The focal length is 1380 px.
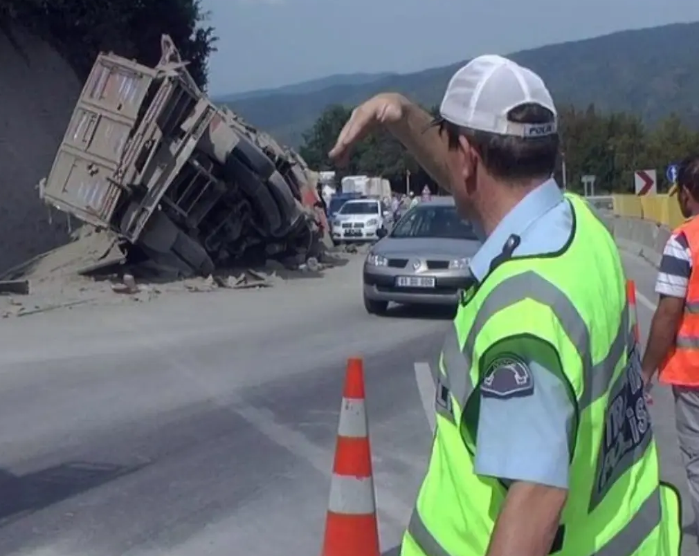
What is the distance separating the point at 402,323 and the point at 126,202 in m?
6.13

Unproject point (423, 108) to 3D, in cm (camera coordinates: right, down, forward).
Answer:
(17, -39, 318)

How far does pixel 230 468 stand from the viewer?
896 centimetres

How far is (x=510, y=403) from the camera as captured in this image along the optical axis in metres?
2.26

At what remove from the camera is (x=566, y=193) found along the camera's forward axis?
2675 millimetres

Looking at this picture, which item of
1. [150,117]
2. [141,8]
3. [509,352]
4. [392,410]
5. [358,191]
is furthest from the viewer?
[358,191]

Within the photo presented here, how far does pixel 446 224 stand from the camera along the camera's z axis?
65.5ft

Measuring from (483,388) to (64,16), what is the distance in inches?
1311

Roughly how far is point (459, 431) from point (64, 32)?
3343cm

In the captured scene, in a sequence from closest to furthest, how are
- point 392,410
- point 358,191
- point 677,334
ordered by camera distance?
point 677,334 < point 392,410 < point 358,191

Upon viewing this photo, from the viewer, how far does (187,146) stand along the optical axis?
22.5 meters

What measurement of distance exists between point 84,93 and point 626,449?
20.9 m

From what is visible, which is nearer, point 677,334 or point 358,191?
point 677,334

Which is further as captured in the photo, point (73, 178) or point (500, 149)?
point (73, 178)

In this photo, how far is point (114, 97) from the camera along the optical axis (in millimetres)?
22356

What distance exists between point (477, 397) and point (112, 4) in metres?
33.5

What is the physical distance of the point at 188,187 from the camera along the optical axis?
23474mm

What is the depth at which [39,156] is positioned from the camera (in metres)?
32.1

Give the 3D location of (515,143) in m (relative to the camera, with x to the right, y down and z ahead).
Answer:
(0.29, -0.24, 2.46)

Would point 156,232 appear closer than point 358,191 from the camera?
Yes

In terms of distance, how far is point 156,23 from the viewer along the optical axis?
37.0 meters

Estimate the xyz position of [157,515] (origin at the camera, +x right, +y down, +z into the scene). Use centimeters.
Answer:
(-108, 134, 776)

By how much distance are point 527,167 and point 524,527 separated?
65 cm
